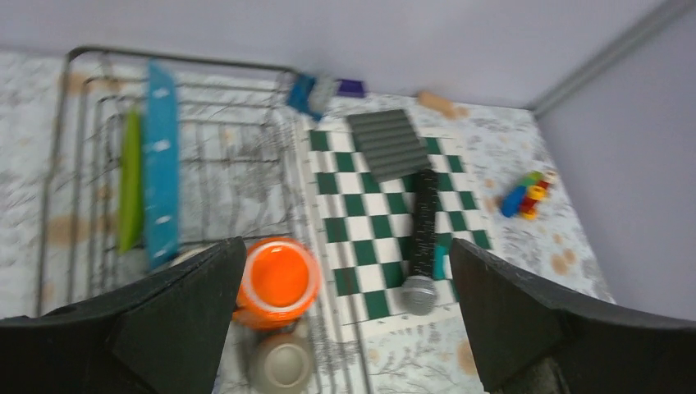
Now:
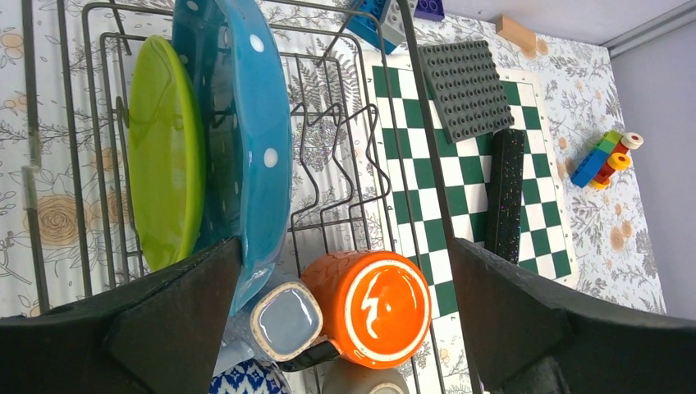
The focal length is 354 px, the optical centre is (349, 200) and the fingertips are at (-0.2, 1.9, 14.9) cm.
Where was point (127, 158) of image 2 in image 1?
[118, 192]
